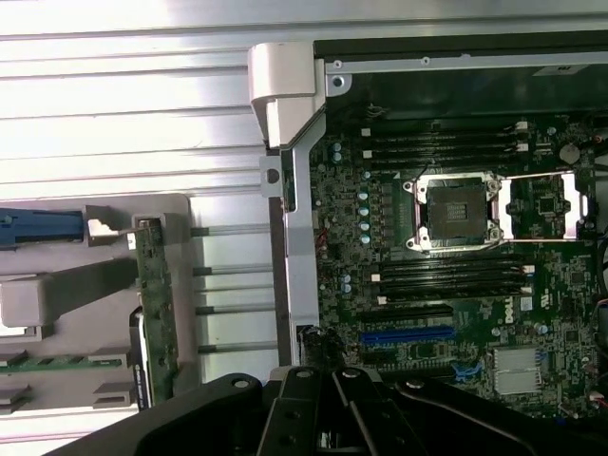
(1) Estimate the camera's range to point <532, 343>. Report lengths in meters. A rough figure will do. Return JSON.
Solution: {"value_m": 0.37}
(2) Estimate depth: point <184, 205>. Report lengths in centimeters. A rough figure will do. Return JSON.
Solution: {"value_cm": 37}
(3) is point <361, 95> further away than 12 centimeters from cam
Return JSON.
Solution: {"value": true}
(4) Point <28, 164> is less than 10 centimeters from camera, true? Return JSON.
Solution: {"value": false}
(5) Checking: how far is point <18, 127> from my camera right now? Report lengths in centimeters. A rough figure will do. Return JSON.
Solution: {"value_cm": 37}
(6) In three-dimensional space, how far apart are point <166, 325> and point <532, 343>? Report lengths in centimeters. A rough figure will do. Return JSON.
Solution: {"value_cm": 35}
